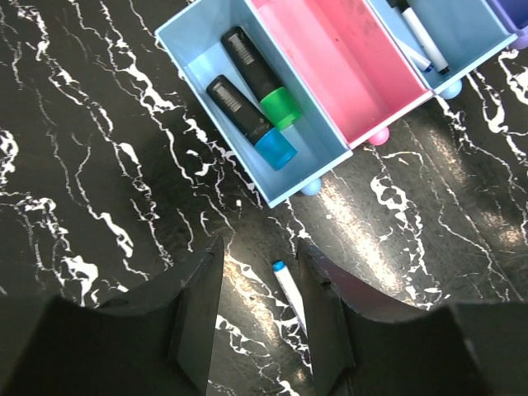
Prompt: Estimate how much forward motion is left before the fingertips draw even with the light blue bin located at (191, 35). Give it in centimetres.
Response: 20.9 centimetres

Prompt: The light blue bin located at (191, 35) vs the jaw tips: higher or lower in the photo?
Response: Higher

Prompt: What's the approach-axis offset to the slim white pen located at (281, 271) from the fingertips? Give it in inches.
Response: 2.7 inches

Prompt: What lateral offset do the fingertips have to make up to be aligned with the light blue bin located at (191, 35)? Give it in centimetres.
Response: Left by 6.4 centimetres

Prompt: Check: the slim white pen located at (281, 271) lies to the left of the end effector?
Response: Nope

